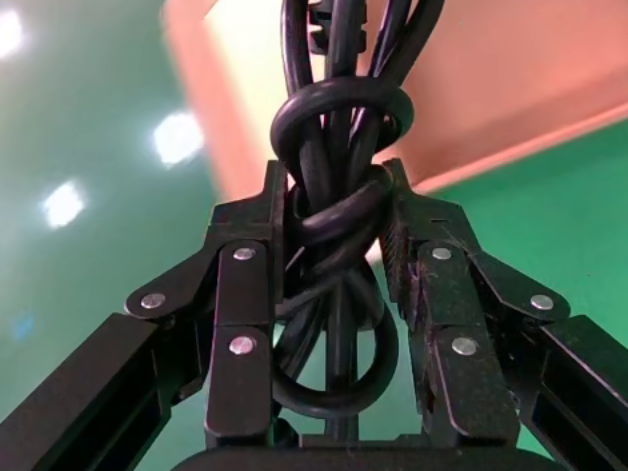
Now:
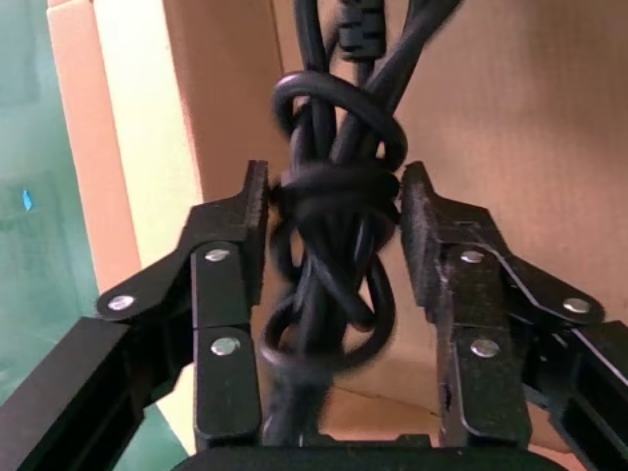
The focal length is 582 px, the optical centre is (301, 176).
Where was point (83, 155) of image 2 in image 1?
[228, 81]
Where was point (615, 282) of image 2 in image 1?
out of view
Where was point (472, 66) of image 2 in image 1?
out of view
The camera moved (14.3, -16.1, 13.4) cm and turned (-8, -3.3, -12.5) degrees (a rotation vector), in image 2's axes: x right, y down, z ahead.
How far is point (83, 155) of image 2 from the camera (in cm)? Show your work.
Match in image 1: (228, 81)
Lens distortion: small
Corrected for the turn = (228, 81) rotated by (8, 3.3, 12.5) degrees = (292, -14)
Parallax in x = 292 − 83 = 209 px
Pixels from centre = 292 − 301 = -9 px
Depth = (focal length × move right − pixels from centre × move ahead) / parallax = (582 × 14.3 − (-9) × 13.4) / 209 = (8322.6 − (-120.6)) / 209 = 8443.2 / 209 = 40.4 cm
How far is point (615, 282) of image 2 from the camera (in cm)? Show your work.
Match in image 1: out of view, so can't triangulate
Depth ≈ 18.4 cm
